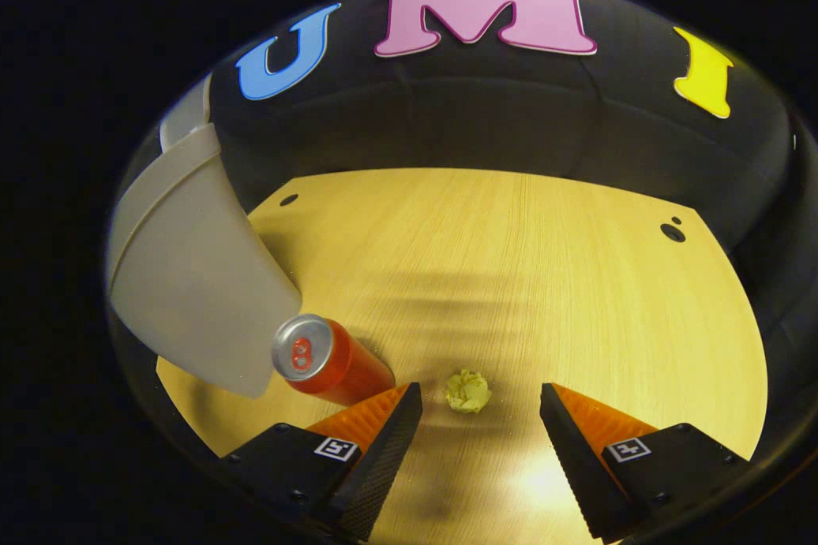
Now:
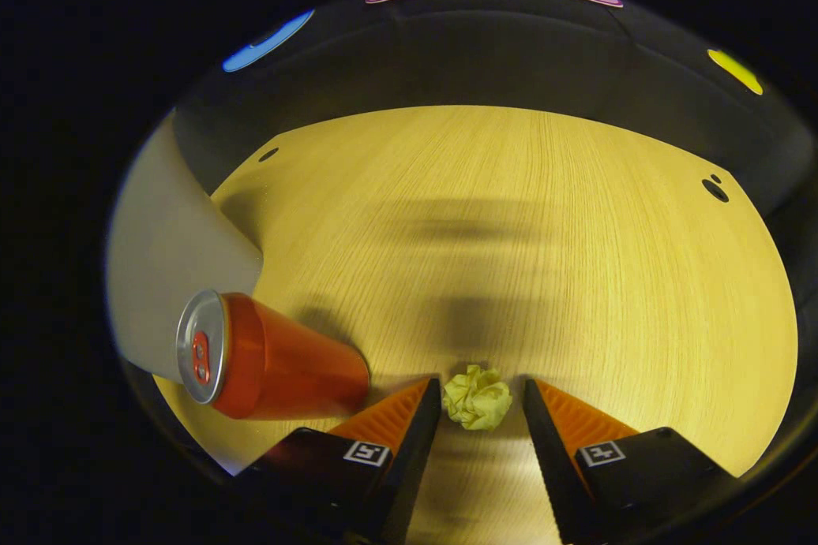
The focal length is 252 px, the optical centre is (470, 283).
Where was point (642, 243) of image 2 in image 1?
[596, 285]
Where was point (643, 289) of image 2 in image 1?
[594, 319]
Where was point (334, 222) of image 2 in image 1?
[362, 272]
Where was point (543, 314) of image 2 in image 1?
[516, 339]
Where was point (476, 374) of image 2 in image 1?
[469, 376]
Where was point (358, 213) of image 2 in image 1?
[381, 266]
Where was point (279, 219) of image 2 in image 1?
[312, 264]
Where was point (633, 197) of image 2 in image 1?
[594, 248]
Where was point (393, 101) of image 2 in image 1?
[400, 160]
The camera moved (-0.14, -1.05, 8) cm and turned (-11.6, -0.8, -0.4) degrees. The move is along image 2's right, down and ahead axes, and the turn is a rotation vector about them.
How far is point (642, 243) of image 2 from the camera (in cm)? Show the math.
Same point in image 1: (596, 285)
Lens distortion: too large to triangulate
Depth ~ 19.1 cm
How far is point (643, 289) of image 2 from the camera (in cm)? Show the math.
Same point in image 1: (594, 319)
Lens distortion: too large to triangulate
Depth ~ 16.9 cm
